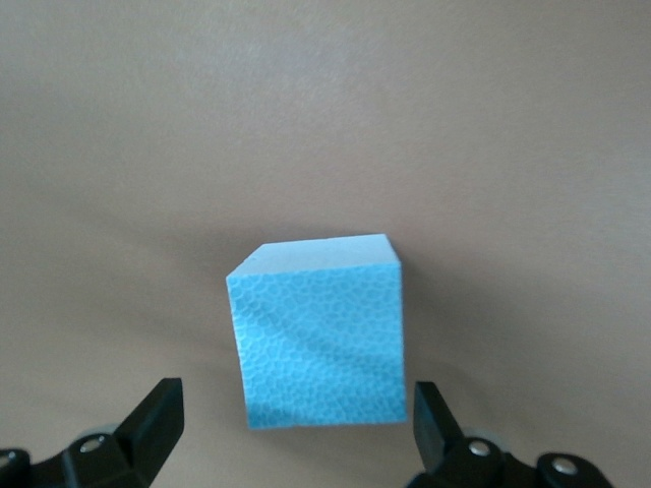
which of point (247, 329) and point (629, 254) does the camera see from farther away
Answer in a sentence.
Point (629, 254) is deeper.
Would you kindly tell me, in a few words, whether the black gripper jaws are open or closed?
Open, with jaws apart
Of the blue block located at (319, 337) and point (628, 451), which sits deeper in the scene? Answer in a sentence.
The farther one is point (628, 451).
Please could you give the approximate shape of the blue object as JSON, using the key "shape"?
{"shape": "cube"}
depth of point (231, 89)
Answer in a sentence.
I'd estimate 0.181m.
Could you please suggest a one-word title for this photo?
Block
